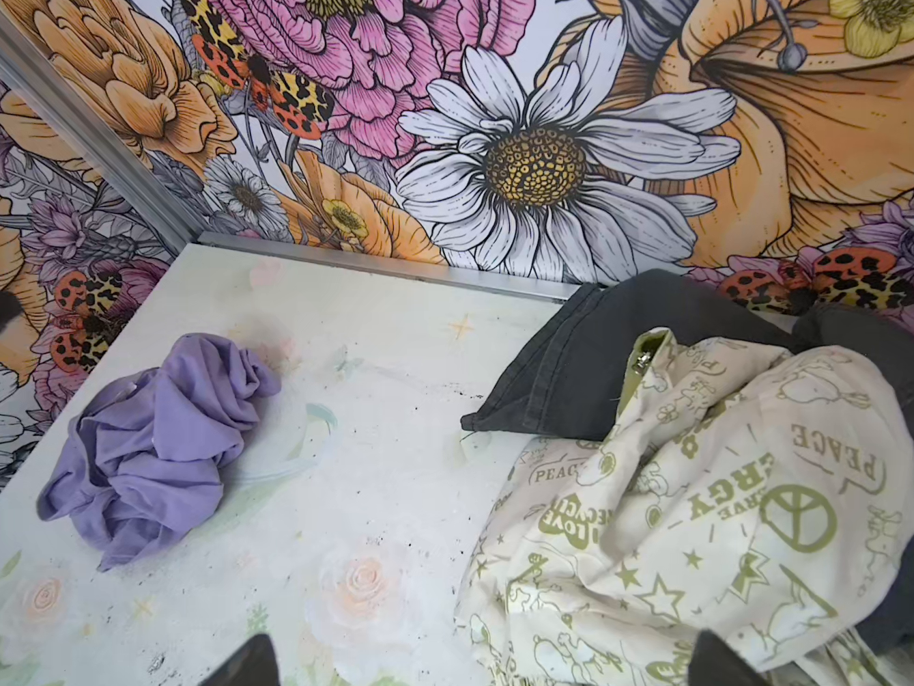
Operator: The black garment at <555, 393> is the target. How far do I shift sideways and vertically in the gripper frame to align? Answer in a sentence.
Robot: Move 70 millimetres right and 96 millimetres down.
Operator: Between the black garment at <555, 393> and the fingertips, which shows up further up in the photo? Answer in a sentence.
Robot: In the photo, the black garment at <555, 393> appears further up.
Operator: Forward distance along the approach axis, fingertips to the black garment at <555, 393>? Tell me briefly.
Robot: 305 millimetres from the fingertips.
